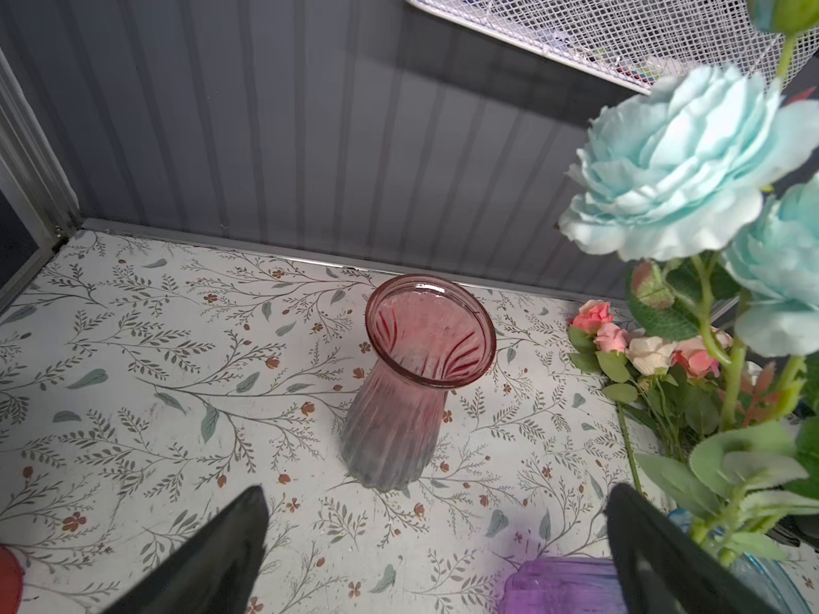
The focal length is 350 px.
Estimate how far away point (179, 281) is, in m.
0.47
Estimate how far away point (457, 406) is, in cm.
46.4
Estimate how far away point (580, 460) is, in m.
0.47
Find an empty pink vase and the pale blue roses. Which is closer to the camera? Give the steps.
Empty pink vase: pixel (413, 383), depth ≈ 22.2 cm
Pale blue roses: pixel (679, 158), depth ≈ 10.3 cm
Compare the depths: 10.3 < 22.2
Closer to the camera: pale blue roses
